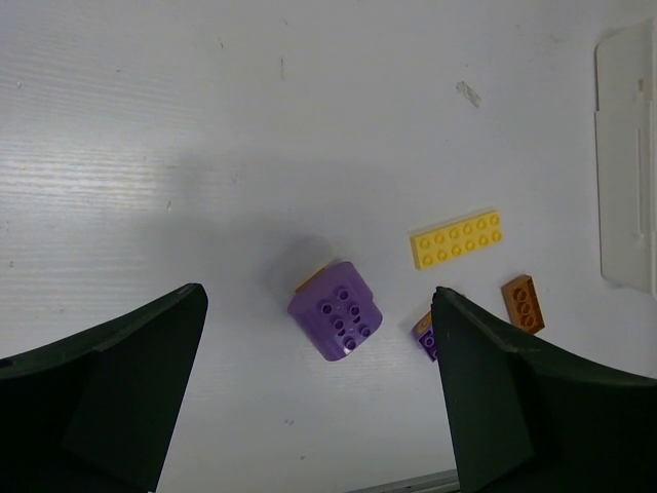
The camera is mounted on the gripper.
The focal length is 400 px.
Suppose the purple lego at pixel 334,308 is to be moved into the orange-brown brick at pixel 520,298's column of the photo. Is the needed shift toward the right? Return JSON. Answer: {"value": "yes"}
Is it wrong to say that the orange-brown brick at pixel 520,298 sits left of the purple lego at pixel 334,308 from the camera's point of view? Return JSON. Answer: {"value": "yes"}
